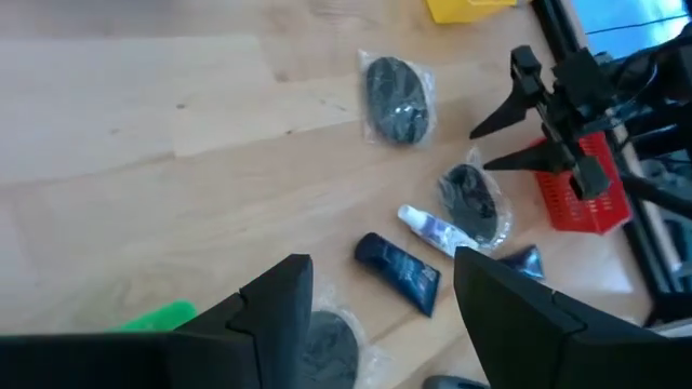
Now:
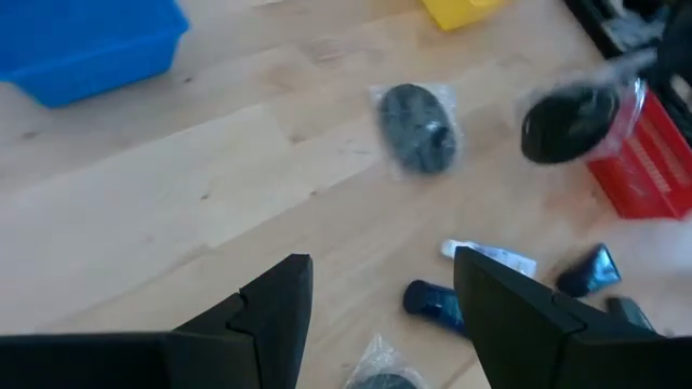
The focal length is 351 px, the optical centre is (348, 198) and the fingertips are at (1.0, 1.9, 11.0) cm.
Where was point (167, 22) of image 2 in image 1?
out of view
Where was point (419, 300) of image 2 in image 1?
[369, 250]
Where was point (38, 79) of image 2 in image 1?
out of view
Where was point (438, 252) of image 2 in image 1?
[395, 214]
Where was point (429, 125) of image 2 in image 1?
[408, 101]
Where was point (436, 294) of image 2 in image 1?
[385, 247]
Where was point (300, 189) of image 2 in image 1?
[275, 125]
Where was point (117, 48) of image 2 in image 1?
out of view
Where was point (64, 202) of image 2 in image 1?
[30, 70]
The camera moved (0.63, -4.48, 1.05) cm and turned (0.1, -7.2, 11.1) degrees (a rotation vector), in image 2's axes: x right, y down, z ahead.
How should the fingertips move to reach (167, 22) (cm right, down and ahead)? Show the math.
Match in image 1: out of view, so can't triangulate
Depth by eye ≈ 23.9 cm
Right of the camera ≈ -12.5 cm
Down from the camera ≈ -12.2 cm
From the fingertips = (right, down, depth) - fingertips = (-12.5, -12.2, 23.9) - (1.0, 1.9, 11.0) = (-13.5, -14.1, 12.9) cm
Is that point where the fingertips would close? no
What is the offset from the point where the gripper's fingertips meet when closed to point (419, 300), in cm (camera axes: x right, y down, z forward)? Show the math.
Match in image 1: (369, 250)
Lens distortion: small
Without the rotation = (369, 250) rotated by (-0.1, 7.2, -11.1) degrees = (424, 242)
Disparity in y = 242 - 300 = -58 px
Pixels from centre = 242 - 198 = 44 px
Depth = (focal length * move down - pixels from centre * move ahead) / disparity = (351 * (-4.48) - 44 * 1.05) / (-58) = (-1572.48 - 46.2) / (-58) = -1618.68 / (-58) = 27.9 cm
Right of the camera = (x - centre x) * depth / focal length = (419 - 348) * 27.9 / 351 = 5.6 cm
Down from the camera = (y - centre y) * depth / focal length = (300 - 198) * 27.9 / 351 = 8.1 cm
From the fingertips = (right, down, depth) - fingertips = (5.6, 8.1, 27.9) - (1.0, 1.9, 11.0) = (4.6, 6.2, 16.9) cm
Is that point where the fingertips would close? no
